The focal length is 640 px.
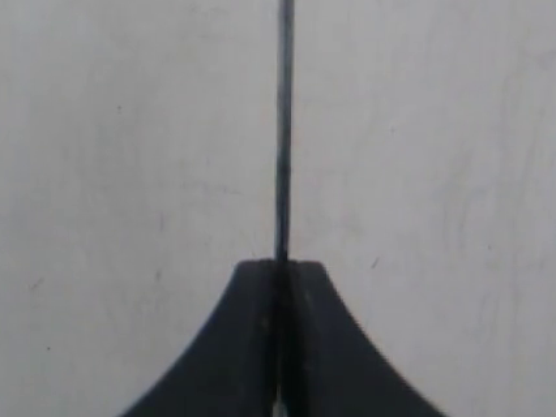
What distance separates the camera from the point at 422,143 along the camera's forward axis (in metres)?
0.241

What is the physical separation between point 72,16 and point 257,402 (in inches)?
7.37

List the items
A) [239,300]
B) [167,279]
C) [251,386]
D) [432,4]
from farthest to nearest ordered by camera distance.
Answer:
[167,279] > [432,4] > [239,300] > [251,386]

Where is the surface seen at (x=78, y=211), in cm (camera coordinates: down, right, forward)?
(0.1, -7.4, 24.1)

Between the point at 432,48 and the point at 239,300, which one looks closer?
the point at 239,300

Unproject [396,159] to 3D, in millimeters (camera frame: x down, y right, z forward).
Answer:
(-19, 45, 242)

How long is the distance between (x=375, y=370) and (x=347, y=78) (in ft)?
0.545

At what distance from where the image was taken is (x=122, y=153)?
0.237m

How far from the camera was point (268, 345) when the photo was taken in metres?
0.091

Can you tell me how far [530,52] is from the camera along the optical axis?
23.5 centimetres

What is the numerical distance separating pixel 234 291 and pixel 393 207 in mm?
153

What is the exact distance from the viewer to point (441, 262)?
25.3cm

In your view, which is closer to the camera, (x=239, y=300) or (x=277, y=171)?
(x=239, y=300)

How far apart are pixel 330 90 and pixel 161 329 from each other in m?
0.112

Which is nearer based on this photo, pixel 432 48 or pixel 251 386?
pixel 251 386

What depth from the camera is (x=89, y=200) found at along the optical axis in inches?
9.46

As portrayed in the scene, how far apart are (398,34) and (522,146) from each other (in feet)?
0.211

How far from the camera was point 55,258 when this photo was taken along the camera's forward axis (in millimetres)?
245

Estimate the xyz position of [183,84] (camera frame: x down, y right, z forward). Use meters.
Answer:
(-0.046, -0.035, 0.232)

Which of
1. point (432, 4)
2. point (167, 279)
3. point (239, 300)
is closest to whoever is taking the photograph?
point (239, 300)

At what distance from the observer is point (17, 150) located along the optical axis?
0.769ft

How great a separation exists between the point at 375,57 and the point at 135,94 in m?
0.089

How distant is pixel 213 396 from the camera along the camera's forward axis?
0.076 m
